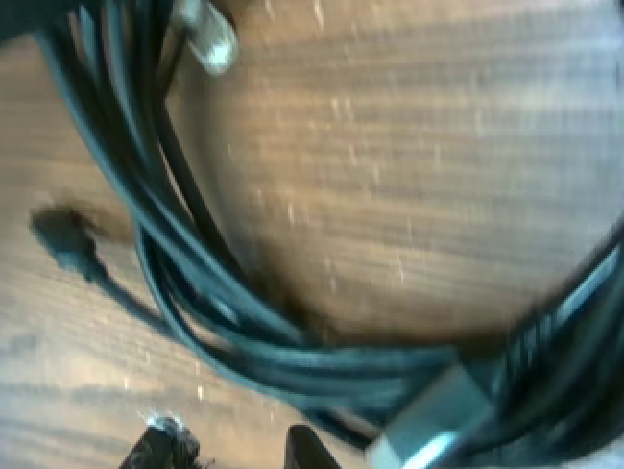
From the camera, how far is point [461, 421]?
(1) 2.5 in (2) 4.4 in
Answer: (2) 4.4 in
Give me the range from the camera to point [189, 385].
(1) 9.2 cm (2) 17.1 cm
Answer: (2) 17.1 cm
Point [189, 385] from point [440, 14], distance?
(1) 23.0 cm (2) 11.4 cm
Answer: (2) 11.4 cm
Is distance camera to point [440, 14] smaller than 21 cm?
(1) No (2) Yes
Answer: (2) Yes
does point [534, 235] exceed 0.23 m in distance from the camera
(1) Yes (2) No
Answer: (2) No
